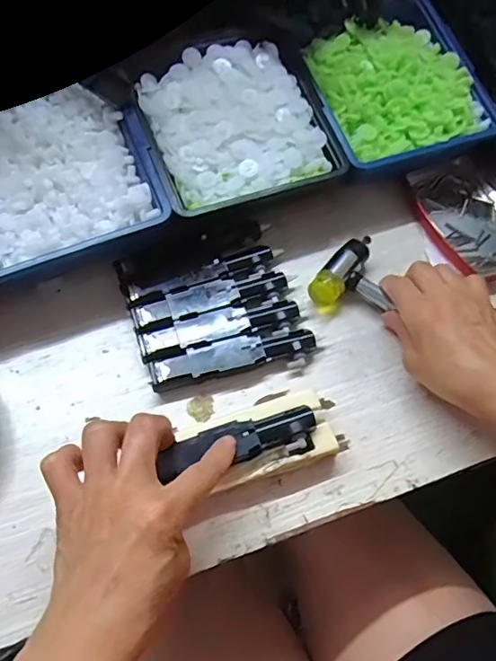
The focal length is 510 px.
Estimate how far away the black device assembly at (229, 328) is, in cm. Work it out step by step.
Endpoints: (139, 349), (297, 304)
True size ≈ 12.2 cm
Size in pixels = sqrt((297 - 139)^2 + (349 - 304)^2) = 164 px
Distance from the camera = focal length * true size / size in pixels = 510 * 12.2 / 164 = 37.9 cm
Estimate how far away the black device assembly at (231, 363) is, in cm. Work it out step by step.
Endpoints: (150, 377), (313, 335)
True size ≈ 12.2 cm
Size in pixels = sqrt((313 - 150)^2 + (377 - 335)^2) = 168 px
Distance from the camera = focal length * true size / size in pixels = 510 * 12.2 / 168 = 37.0 cm
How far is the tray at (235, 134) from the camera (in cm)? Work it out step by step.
Endpoints: (153, 149), (315, 93)
True size ≈ 14.3 cm
Size in pixels = sqrt((315 - 153)^2 + (149 - 93)^2) = 171 px
Distance from the camera = focal length * true size / size in pixels = 510 * 14.3 / 171 = 42.6 cm
